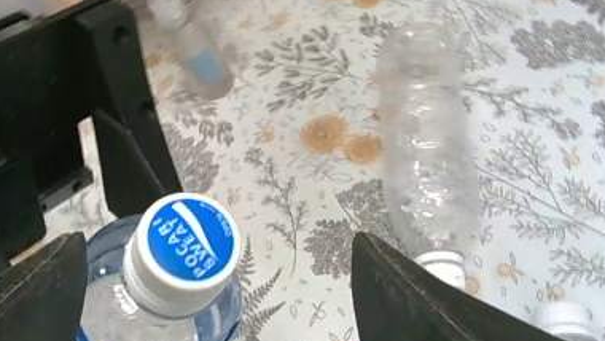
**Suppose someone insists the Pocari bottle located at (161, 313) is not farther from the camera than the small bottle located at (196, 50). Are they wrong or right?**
Right

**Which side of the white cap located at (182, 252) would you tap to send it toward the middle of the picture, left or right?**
Left

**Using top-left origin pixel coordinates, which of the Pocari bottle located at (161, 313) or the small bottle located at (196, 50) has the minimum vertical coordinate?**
The small bottle

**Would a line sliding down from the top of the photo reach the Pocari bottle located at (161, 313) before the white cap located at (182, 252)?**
No

